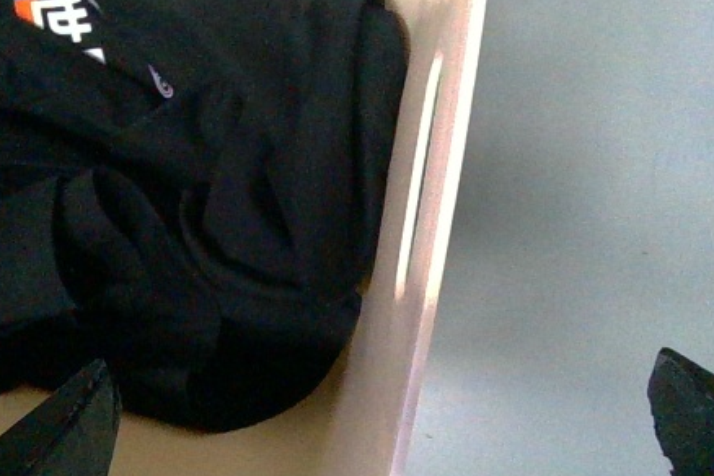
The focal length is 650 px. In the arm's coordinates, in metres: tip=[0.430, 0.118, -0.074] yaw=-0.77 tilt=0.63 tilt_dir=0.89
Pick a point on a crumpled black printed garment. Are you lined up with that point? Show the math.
Crumpled black printed garment: at (121, 202)
Where the gripper would land if lowered straight down: (358, 322)
Offset right in the image ≈ -0.120 m
Offset up in the image ≈ 0.058 m
Image right, in the arm's axes = (cos(yaw), sin(yaw)) = (cos(-0.77), sin(-0.77)) = (0.718, -0.696)
Image up, in the arm's axes = (-sin(yaw), cos(yaw)) = (0.696, 0.718)
Move = offset right × image right + offset up × image up = -0.120 × (0.718, -0.696) + 0.058 × (0.696, 0.718) = (-0.046, 0.125) m
Target = tip + move = (0.430, 0.118) + (-0.046, 0.125) = (0.384, 0.243) m
Distance to move = √((-0.046)² + 0.125²) = 0.133 m
Lined up (within 0.02 m)? 0.133 ≥ 0.02, so no
